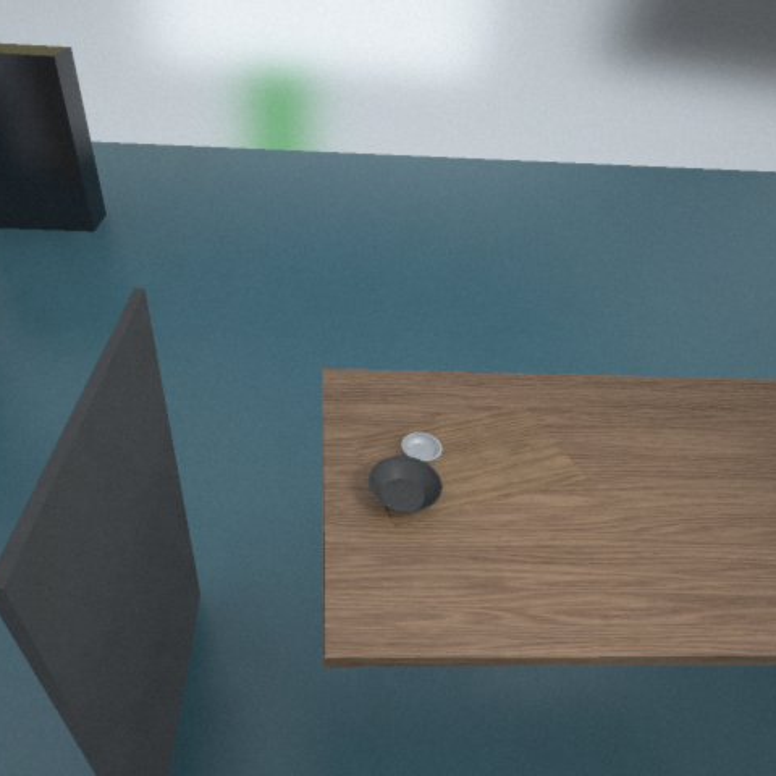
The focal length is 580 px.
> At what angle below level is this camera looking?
About 39 deg
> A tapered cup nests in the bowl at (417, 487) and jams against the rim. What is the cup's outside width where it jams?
About 11 centimeters
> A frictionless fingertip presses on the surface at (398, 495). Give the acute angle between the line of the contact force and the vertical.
About 0 deg
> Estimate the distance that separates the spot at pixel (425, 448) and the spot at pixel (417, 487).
About 10 centimeters
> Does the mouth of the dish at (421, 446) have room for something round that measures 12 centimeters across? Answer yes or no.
No
